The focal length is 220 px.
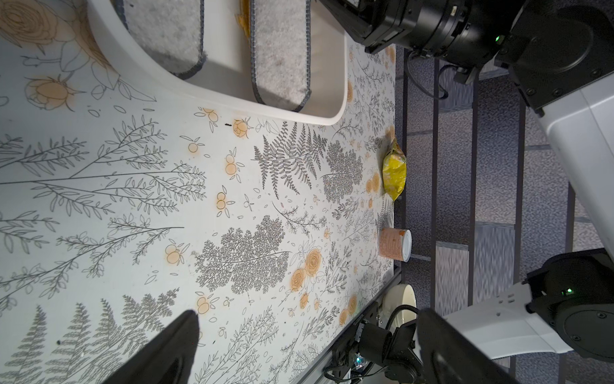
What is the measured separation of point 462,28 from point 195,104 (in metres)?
0.256

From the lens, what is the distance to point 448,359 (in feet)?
0.233

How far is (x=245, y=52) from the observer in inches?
9.62

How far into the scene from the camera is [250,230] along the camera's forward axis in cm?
26.3

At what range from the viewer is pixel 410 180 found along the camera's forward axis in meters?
0.703

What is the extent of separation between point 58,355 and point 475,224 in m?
0.767

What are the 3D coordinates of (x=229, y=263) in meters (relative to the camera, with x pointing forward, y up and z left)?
(0.242, -0.073, 0.084)

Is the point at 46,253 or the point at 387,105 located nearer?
the point at 46,253

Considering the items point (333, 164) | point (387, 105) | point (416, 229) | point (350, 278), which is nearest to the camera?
point (333, 164)

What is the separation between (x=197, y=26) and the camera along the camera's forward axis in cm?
20.0

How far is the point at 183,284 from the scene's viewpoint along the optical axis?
20.6 cm

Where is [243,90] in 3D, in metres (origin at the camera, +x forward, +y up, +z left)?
(0.244, 0.104, 0.069)

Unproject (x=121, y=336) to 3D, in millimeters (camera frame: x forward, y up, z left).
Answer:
(170, -103, 142)

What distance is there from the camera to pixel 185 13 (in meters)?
0.191

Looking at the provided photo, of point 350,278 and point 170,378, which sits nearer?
point 170,378

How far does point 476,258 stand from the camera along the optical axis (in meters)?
0.611

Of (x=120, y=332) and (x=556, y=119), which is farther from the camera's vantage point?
(x=556, y=119)

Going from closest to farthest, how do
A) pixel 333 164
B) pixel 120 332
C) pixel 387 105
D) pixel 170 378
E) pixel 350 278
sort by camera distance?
pixel 170 378 → pixel 120 332 → pixel 333 164 → pixel 350 278 → pixel 387 105

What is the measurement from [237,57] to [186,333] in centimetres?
23.9

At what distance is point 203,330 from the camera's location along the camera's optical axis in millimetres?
222

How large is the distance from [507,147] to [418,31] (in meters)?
0.525

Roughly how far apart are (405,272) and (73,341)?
760 mm

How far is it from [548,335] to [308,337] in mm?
300
